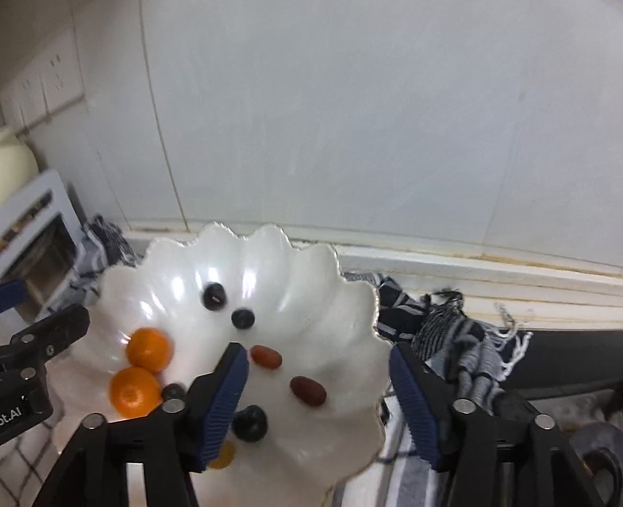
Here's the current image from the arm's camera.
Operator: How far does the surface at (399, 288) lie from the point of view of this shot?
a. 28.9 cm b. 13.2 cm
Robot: a. 28.9 cm
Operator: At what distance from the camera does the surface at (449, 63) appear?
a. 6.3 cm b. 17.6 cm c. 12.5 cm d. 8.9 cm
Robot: b. 17.6 cm
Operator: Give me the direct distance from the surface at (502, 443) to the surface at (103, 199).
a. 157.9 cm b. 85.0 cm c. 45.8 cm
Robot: c. 45.8 cm
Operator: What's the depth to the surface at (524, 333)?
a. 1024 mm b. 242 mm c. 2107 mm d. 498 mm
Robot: b. 242 mm
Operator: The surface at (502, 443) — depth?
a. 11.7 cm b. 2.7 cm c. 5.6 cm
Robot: c. 5.6 cm
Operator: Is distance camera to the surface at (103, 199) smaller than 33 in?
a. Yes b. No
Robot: a. Yes
